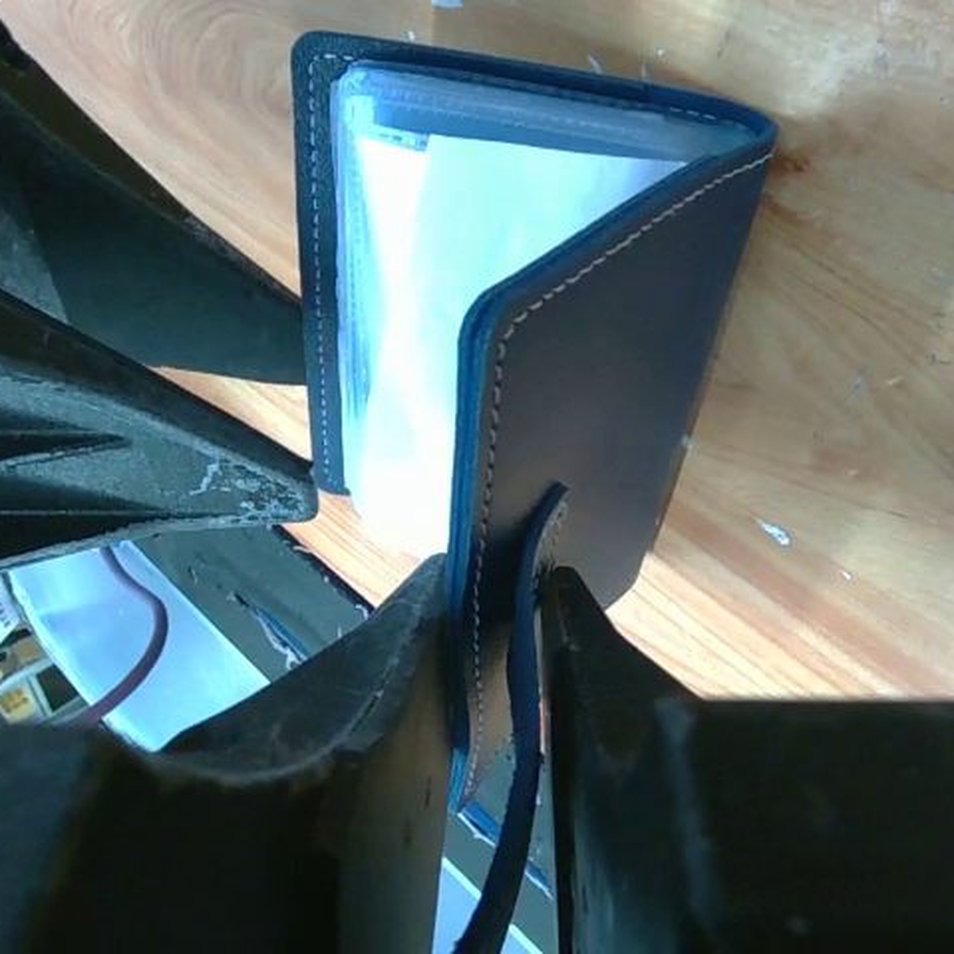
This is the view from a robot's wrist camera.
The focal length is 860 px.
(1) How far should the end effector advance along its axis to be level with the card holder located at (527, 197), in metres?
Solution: 0.038 metres
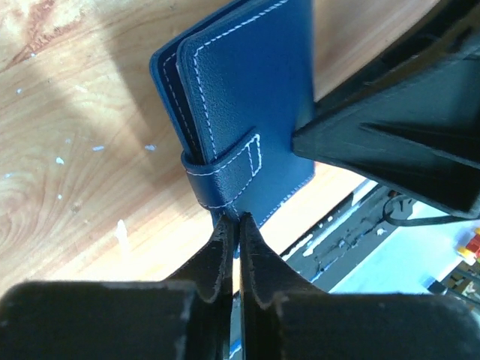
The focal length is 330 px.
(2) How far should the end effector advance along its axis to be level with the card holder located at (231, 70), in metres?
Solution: 0.015 metres
